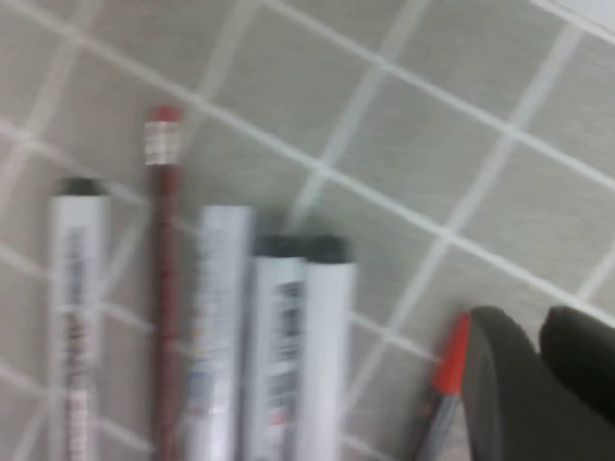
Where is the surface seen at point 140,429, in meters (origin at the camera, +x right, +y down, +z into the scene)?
(-0.058, 0.071, 0.215)

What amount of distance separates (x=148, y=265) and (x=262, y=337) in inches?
1.96

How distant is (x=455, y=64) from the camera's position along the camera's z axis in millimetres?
189

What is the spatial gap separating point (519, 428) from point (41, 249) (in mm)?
184

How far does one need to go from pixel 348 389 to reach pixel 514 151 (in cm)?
9.8

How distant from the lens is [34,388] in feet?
0.708

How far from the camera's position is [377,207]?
19.6 centimetres

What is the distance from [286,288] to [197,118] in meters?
0.066

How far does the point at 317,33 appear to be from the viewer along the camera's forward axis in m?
0.192

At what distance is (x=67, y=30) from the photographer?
0.199m

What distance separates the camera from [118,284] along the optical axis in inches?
8.20

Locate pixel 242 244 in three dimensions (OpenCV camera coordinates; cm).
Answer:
(-1.9, 0.2, 19.1)

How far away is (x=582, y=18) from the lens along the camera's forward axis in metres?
0.184

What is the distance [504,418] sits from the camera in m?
0.072

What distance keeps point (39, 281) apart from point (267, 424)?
9.6 centimetres

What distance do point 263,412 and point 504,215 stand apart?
0.340 ft

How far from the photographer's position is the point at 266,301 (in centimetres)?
19.0

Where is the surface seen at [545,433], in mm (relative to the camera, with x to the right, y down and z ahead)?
(28, 23, 67)
